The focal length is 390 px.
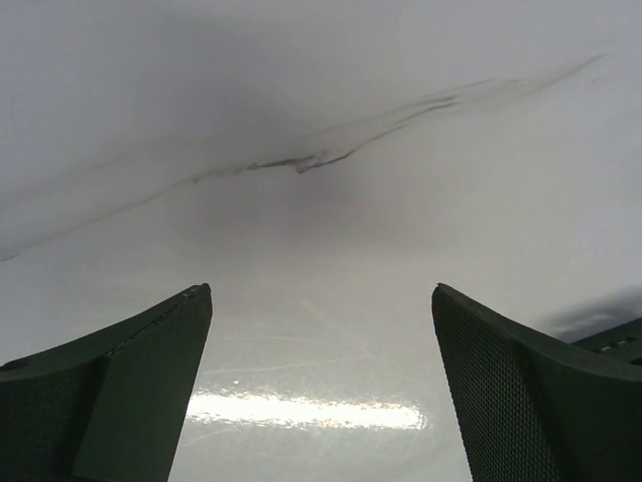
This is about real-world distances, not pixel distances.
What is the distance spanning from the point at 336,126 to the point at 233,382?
0.137 m

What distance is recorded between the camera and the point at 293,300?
0.649ft

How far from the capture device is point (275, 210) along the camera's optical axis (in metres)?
0.191

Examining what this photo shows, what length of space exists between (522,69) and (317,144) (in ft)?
0.413

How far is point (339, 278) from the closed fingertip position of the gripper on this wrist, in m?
0.055

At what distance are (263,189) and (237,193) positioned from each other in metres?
0.012

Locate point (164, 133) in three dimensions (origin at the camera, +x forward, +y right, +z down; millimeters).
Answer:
(175, -70, -49)

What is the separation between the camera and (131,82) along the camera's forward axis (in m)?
0.170

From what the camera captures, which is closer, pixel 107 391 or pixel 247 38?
pixel 107 391

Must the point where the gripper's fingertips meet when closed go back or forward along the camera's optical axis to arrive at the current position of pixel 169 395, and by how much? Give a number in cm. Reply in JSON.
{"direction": "back", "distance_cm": 3.6}

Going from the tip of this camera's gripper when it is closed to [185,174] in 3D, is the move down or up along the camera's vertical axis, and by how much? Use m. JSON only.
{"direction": "up", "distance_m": 0.049}

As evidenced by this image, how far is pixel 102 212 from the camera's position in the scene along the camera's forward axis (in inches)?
6.79

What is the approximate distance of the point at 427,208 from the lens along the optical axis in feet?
0.693

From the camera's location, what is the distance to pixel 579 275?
24.1cm

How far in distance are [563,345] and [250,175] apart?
144 millimetres

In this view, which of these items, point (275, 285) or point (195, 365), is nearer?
point (195, 365)

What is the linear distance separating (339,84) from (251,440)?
18.4 centimetres

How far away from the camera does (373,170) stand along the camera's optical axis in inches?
7.93

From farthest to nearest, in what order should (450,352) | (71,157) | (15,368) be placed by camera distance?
(71,157) → (450,352) → (15,368)

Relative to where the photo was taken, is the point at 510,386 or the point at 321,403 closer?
the point at 510,386

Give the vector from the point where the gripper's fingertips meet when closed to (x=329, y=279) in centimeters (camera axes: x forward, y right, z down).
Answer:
(5.2, 1.1, 0.1)

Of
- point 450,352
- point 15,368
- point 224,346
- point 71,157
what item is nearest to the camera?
point 15,368

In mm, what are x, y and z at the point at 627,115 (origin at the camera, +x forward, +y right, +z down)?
(238, 188, -78)

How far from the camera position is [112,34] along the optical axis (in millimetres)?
166

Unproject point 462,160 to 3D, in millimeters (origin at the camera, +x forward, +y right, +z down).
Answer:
(213, 77, -45)

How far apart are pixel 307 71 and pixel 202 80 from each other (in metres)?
0.049

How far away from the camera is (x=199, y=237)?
184mm
